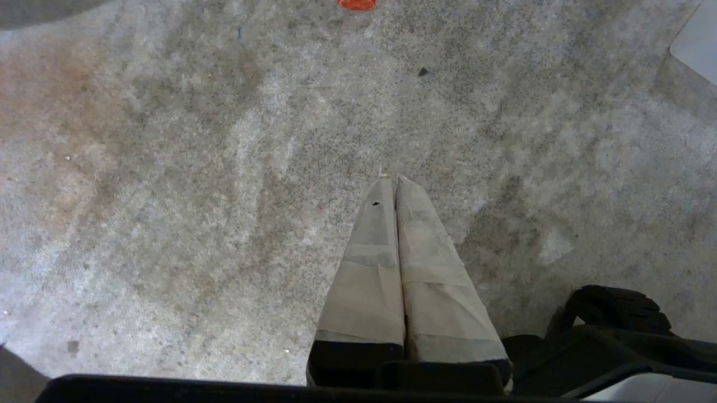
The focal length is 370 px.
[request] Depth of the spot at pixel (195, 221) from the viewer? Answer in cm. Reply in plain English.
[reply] Approximately 53.7 cm.
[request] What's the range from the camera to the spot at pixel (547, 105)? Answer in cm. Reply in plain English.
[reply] The camera is 49.6 cm from the spot at pixel (547, 105).
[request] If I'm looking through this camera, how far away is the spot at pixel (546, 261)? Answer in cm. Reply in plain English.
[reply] Approximately 53.5 cm.
